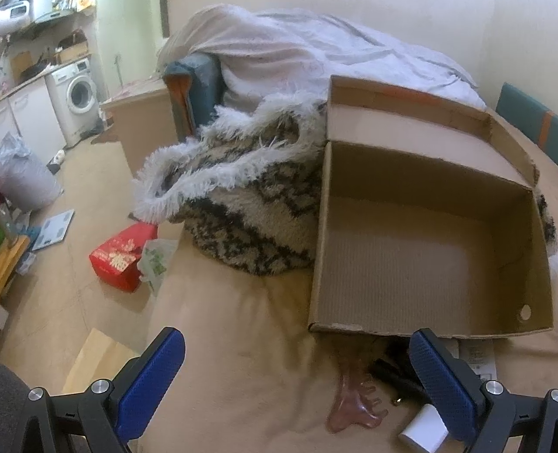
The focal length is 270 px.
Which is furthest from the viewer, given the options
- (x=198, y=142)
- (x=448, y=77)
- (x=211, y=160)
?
(x=448, y=77)

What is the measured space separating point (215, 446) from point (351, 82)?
0.490m

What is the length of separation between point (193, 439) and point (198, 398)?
0.045 m

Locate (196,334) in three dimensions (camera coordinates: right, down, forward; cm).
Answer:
(-9.2, 11.7, 26.9)

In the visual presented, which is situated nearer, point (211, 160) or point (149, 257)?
point (211, 160)

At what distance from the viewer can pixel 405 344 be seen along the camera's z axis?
0.244 m

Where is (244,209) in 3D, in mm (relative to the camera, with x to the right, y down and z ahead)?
(-40, -19, 308)

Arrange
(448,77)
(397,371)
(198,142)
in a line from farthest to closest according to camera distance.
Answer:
(448,77) > (198,142) > (397,371)

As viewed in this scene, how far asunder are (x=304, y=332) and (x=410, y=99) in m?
0.375

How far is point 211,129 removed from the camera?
15.40 inches

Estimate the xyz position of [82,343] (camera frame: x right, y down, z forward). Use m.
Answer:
(-0.681, 0.373, 0.673)

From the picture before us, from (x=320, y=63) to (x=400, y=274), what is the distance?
0.445 metres

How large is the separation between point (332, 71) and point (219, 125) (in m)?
0.288

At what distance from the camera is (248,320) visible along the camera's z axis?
280mm

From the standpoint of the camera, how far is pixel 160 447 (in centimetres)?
17.4

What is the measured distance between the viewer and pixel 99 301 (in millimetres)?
791

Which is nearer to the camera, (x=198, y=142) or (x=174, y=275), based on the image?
(x=174, y=275)

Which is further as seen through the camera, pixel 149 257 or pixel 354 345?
pixel 149 257

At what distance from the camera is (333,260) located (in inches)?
12.27

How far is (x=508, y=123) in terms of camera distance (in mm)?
964

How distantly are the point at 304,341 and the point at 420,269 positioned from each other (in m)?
0.168

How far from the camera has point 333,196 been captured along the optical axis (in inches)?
13.63

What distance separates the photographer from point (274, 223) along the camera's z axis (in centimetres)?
30.6
